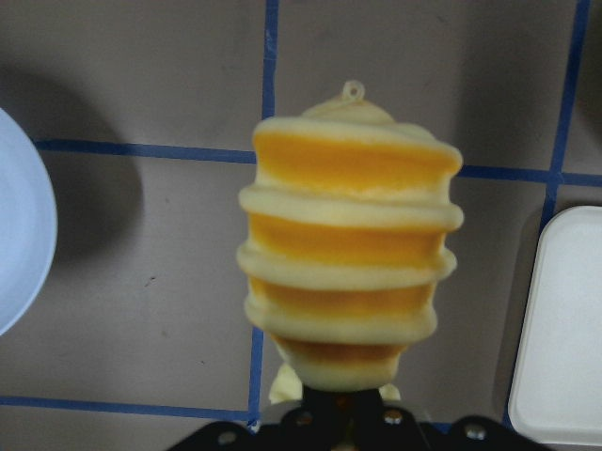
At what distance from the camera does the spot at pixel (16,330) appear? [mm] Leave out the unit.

391

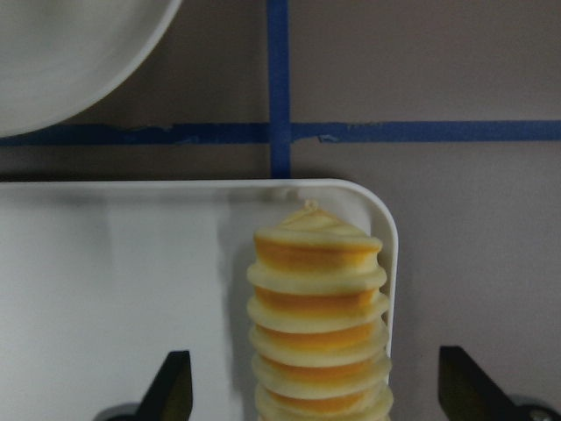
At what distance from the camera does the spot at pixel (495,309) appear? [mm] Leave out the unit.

219

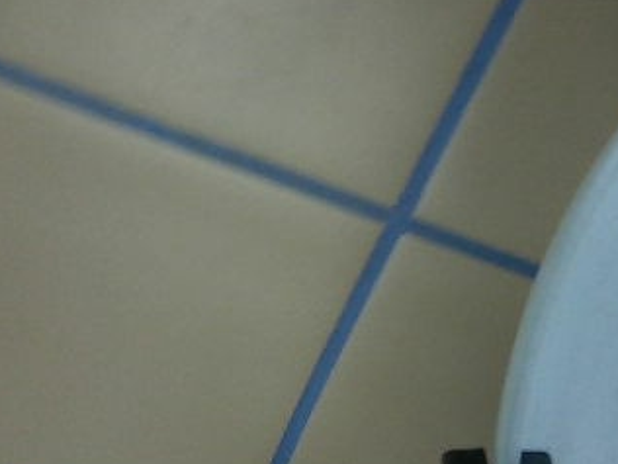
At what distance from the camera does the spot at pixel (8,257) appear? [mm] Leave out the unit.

504

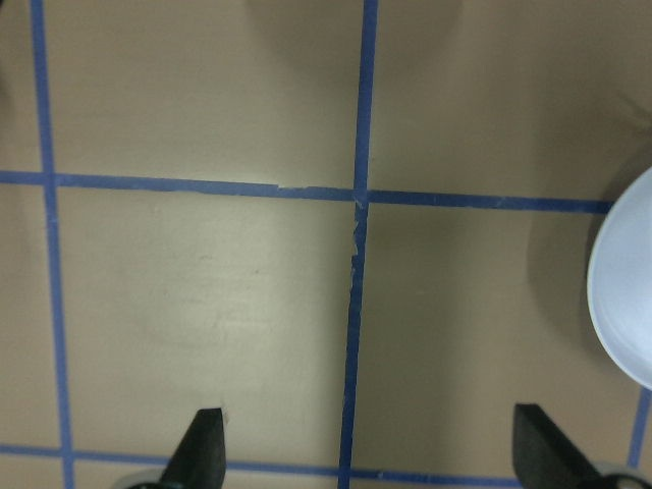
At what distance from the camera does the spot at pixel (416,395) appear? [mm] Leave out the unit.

391

